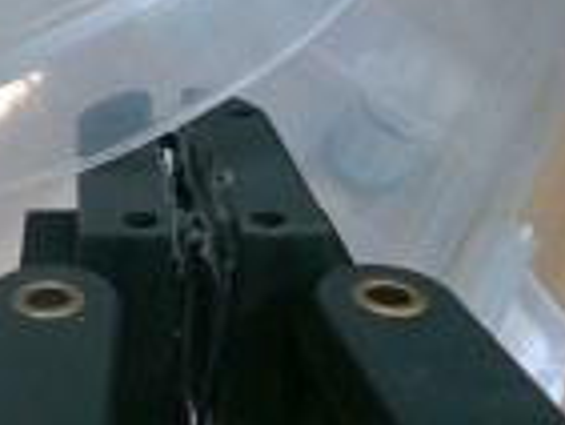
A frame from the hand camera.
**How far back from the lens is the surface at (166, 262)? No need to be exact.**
85 millimetres

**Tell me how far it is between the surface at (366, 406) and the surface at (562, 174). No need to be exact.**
425 millimetres

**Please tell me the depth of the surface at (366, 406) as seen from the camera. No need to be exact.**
69 millimetres

